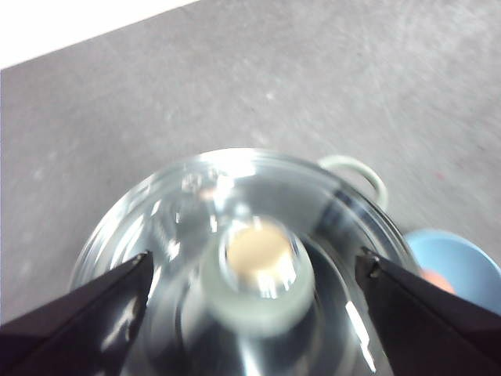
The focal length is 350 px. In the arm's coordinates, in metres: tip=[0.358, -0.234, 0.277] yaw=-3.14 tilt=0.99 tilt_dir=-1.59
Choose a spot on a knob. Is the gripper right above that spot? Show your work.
Knob: pixel (258, 270)
Where the gripper would land: (252, 326)
Error right in the image ≈ 0.003 m
Error up in the image ≈ 0.023 m
Image right, in the arm's axes = (cos(yaw), sin(yaw)) = (cos(-3.14), sin(-3.14)) = (-1.000, -0.002)
Image up, in the arm's axes = (-sin(yaw), cos(yaw)) = (0.002, -1.000)
Move = error right × image right + error up × image up = 0.003 × (-1.000, -0.002) + 0.023 × (0.002, -1.000) = (-0.003, -0.023) m
Goal = tip + move = (0.358, -0.234) + (-0.003, -0.023) = (0.355, -0.257) m
Length of the move = √((-0.003)² + (-0.023)²) = 0.023 m
Lined up (within 0.02 m)? 0.023 ≥ 0.02, so no
